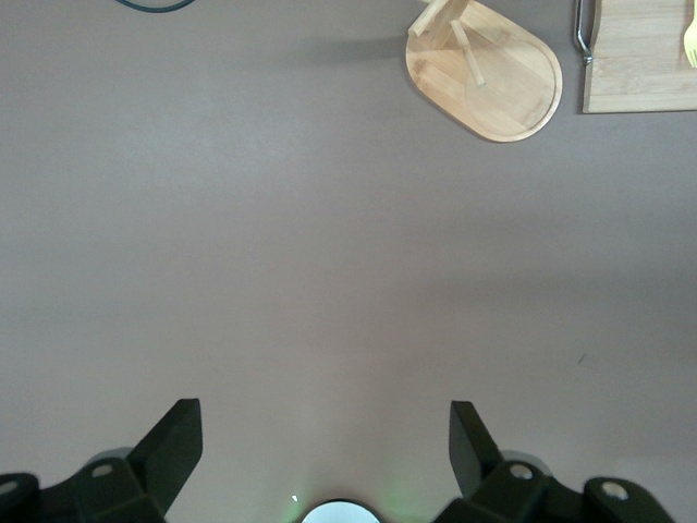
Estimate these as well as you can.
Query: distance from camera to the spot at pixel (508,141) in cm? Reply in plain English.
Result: Along the camera's viewing axis, the spot at pixel (508,141) is 57 centimeters out.
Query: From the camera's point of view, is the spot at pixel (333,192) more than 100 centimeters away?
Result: no
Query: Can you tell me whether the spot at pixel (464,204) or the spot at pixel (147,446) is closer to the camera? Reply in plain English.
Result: When the spot at pixel (464,204) and the spot at pixel (147,446) are compared by distance to the camera, the closer is the spot at pixel (147,446).
